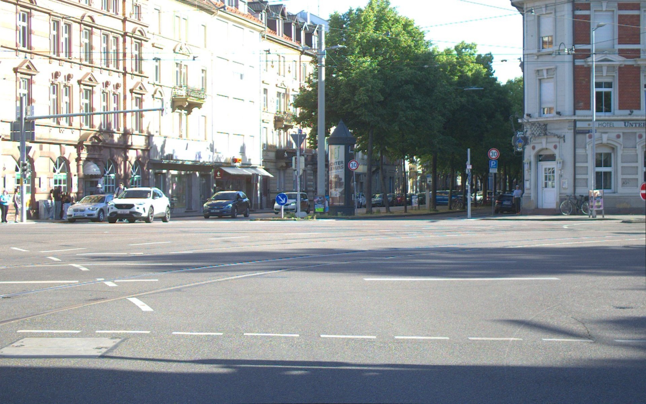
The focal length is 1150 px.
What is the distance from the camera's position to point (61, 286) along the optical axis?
1570 cm

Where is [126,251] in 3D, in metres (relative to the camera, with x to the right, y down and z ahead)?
(-3.96, 1.08, 23.53)

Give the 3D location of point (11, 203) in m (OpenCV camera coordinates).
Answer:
(-14.98, 0.29, 55.91)

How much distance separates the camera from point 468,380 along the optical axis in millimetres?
8737

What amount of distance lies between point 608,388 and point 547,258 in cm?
1302

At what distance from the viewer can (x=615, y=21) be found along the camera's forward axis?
57642 mm

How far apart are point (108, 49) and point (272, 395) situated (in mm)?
64258

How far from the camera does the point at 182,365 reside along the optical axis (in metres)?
9.13

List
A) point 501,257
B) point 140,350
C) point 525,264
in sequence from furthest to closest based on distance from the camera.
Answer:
1. point 501,257
2. point 525,264
3. point 140,350

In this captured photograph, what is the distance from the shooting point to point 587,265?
19.9 meters

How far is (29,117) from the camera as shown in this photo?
61028mm

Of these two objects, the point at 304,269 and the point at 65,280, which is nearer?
the point at 65,280

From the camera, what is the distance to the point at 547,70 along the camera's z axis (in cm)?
5903

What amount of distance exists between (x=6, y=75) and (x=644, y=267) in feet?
149

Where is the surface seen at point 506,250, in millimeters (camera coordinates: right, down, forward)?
(3785, 1073, 23493)

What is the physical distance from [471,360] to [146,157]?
66.3 metres

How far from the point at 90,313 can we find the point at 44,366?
3480mm

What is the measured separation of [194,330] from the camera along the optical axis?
438 inches

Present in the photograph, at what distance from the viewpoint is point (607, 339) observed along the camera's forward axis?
1116cm

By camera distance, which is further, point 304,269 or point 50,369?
point 304,269

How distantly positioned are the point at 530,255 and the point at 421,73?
1834 inches

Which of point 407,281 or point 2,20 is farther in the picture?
point 2,20

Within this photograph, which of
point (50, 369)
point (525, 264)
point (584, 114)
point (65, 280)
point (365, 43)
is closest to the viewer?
point (50, 369)
